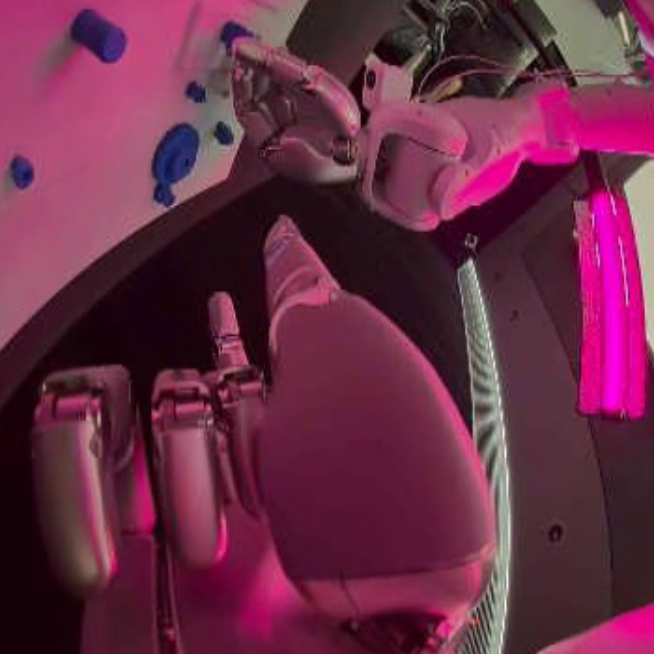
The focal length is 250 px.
The depth of the point at <83, 228> is 156 mm.
The z-distance from the camera to the point at <210, 200> is 408 mm.
The point at <204, 204> sits 397 mm from the camera.
The depth of the point at <141, 243> is 285 mm.
From the point at <204, 204> to the point at <141, 243> it is 145 mm.
The photo places the point at <118, 264> at a depth of 257 mm.
In camera coordinates, the point at <103, 305> has a depth of 267 mm.
